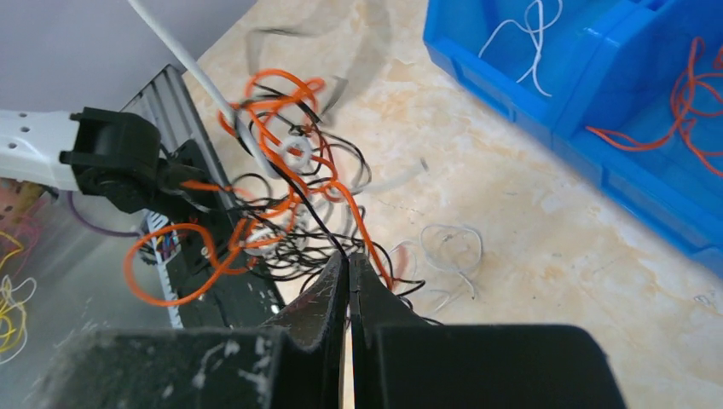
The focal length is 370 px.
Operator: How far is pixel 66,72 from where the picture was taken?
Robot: 569 mm.
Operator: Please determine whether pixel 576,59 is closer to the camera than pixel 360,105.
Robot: Yes.
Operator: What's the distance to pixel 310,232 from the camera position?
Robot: 386 mm.
